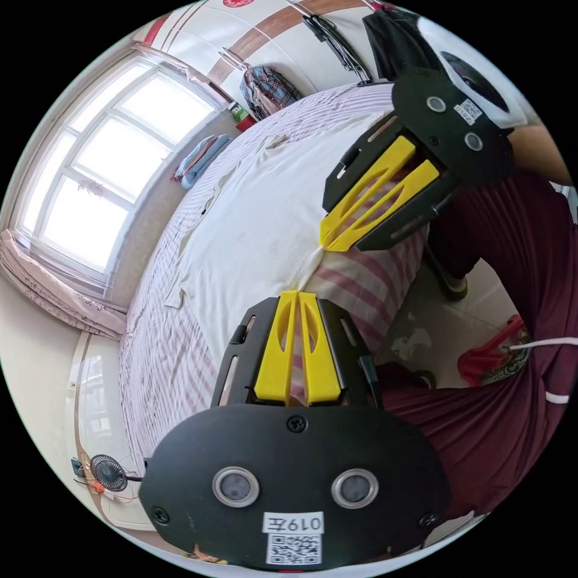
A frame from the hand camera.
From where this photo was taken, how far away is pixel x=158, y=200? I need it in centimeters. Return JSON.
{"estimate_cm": 152.8}

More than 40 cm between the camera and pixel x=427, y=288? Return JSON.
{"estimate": true}

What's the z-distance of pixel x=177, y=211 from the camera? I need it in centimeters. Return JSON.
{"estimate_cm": 137.1}

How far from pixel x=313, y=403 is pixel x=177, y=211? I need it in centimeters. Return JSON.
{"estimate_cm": 196.3}

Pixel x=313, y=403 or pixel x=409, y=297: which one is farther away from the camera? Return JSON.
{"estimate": "pixel x=409, y=297"}

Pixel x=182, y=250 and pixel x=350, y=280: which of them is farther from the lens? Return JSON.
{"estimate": "pixel x=182, y=250"}

